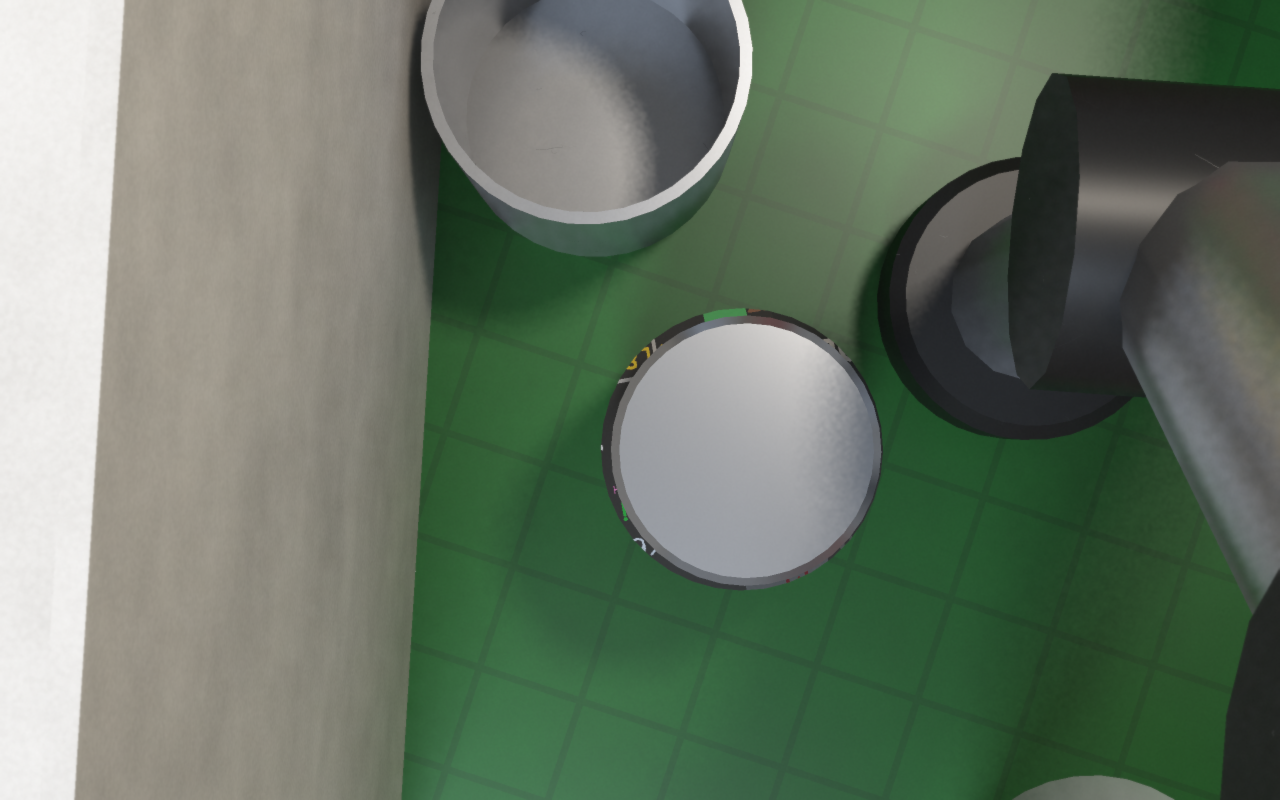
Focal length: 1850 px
Query: How far apart, point to point, are the point at (266, 373) and the jar located at (741, 449)? Report lengths in millimeters.
Result: 154 mm
Query: How far is the jar located at (741, 449) from me, looking through this camera? Report lengths in millimeters.
Result: 438 mm
Query: Which one is less deep in the scene, the point at (504, 45) or the point at (266, 373)?
Result: the point at (266, 373)
Query: The point at (504, 45) and the point at (200, 17): distance? Report lengths in millimeters.
Result: 293 mm
